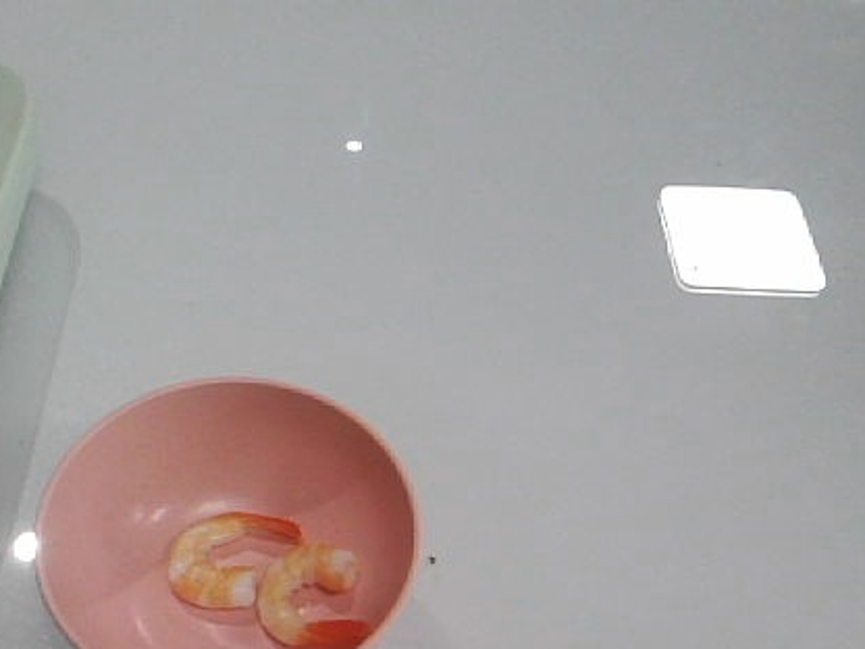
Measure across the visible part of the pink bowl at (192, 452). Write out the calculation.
True span ~ 13.1 cm
Edges: (40, 544), (416, 544)
Span in the image = 416 - 40 = 376 px
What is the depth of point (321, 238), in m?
0.531
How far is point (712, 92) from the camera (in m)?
0.608
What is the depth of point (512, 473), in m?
0.445
